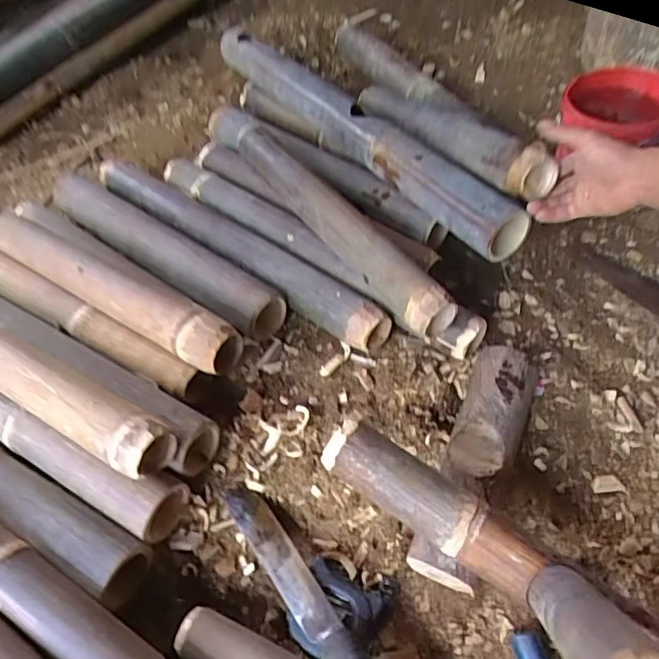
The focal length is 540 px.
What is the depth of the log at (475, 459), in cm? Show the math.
Endpoints: (508, 345), (435, 582)
True span: about 27.9 cm
Apparent span = sqrt((508 - 435)^2 + (582 - 345)^2) = 248 px
Depth = focal length * true span / apparent span = 540 * 27.9 / 248 = 60.8 cm
